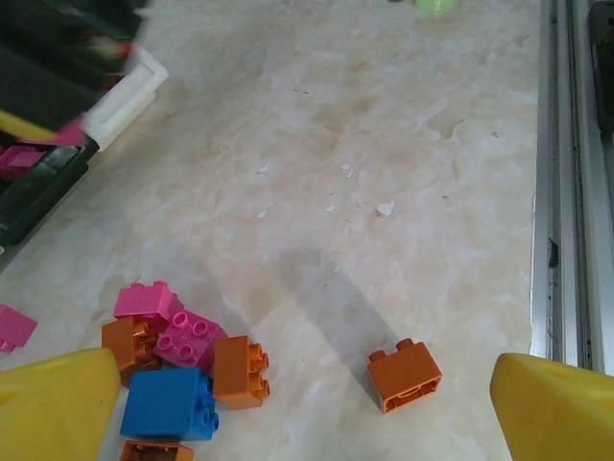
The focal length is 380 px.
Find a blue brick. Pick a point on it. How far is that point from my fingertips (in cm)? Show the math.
Where the fingertips would meet: pixel (303, 371), depth ≈ 9.4 cm
Blue brick: pixel (171, 402), depth ≈ 19.5 cm
Forward = object depth - fingertip depth = 19.5 - 9.4 = 10.1 cm
Right of the fingertips ≈ -6.8 cm
Down from the fingertips ≈ 5.4 cm
Straight-line distance = √(forward² + right² + down²) = √(10.1² + (-6.8)² + 5.4²) = 13.3 cm
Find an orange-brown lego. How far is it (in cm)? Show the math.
Location: (406, 375)
Edge pixels: (373, 385), (433, 360)
Size in the image = √((433 - 373)² + (385 - 360)²) = 65 px
Physical size ≈ 3.2 cm
Distance from the camera = focal length × physical size / size in the image = 380 × 3.2 / 65 = 18.7 cm
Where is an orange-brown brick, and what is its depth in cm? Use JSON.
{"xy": [129, 338], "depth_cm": 22.2}
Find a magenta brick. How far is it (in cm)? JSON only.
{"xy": [17, 327], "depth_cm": 26.2}
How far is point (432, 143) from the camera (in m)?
0.320
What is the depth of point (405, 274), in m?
0.252
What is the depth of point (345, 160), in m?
0.326
